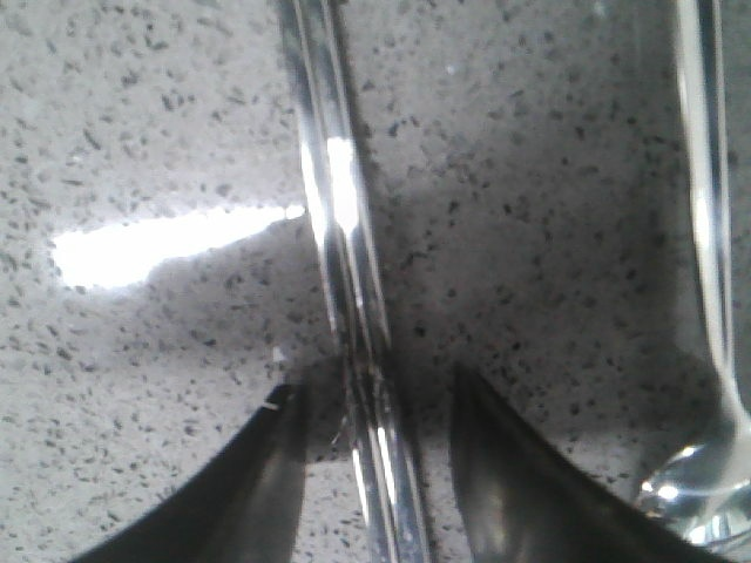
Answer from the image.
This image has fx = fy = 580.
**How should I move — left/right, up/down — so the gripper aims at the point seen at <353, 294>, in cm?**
0.7 to the left, then 2.5 up

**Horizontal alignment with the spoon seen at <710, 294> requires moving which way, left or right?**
right

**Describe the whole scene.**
A speckled grey surface has a long, thin, shiny object running down the middle of the view. A metal spoon lies along the right side, and two dark, blurry gripper fingers reach in from the bottom. A bright patch of light reflects off the surface on the left.

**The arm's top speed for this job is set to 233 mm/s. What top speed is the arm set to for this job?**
The arm's top speed is set to 233 mm/s.

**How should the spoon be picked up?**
Gently, by its handle.

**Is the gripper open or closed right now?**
It is open.

